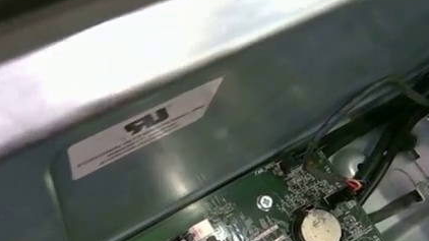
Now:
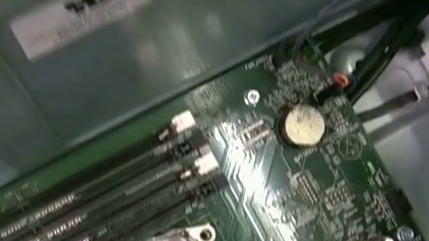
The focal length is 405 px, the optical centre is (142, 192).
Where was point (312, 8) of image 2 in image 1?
[319, 118]
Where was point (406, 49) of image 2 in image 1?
[401, 152]
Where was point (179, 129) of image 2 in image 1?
[197, 238]
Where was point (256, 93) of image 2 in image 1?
[269, 198]
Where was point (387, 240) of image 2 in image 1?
out of view
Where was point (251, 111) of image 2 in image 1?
[265, 216]
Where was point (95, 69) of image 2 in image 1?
[128, 185]
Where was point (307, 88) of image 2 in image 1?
[317, 192]
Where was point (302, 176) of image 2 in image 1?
out of view
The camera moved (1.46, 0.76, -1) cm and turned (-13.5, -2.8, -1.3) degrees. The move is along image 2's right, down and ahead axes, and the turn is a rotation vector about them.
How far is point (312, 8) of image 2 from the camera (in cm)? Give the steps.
Same point in image 1: (319, 118)
Lens distortion: small
With the camera's turn undone = (319, 118) rotated by (13.5, 2.8, 1.3) degrees = (361, 15)
Disparity in x = 361 − 312 = 49 px
Pixels from centre = 361 − 142 = 219 px
Depth = (focal length × move right − pixels from centre × move ahead) ÷ disparity = (405 × 1.46 − 219 × (-1)) ÷ 49 = (591.3 − (-219)) ÷ 49 = 810.3 ÷ 49 = 16.5 cm
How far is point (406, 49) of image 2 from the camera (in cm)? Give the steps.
Same point in image 1: (401, 152)
Lens distortion: small
With the camera's turn undone = (401, 152) rotated by (13.5, 2.8, 1.3) degrees = (447, 55)
Disparity in x = 447 − 406 = 41 px
Pixels from centre = 447 − 142 = 305 px
Depth = (focal length × move right − pixels from centre × move ahead) ÷ disparity = (405 × 1.46 − 305 × (-1)) ÷ 41 = (591.3 − (-305)) ÷ 41 = 896.3 ÷ 41 = 21.9 cm
